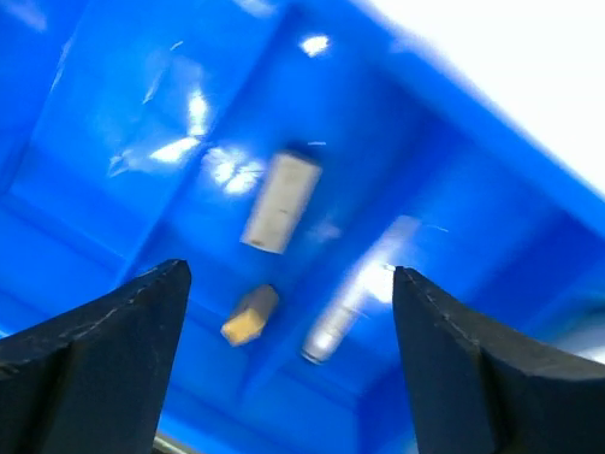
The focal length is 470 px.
Kindly provide the distance between the blue tray at (66, 72) and the grey block at (279, 202).
=> About 0.121m.
Need the closer of the grey block at (279, 202) and the spot at (250, 361) to the camera.
=> The grey block at (279, 202).
If I'm looking through this camera, how far away is the blue tray at (66, 72)?
=> About 0.229m.
How far is the tan block at (248, 314) from the spot at (268, 385)?
=> About 0.047m.
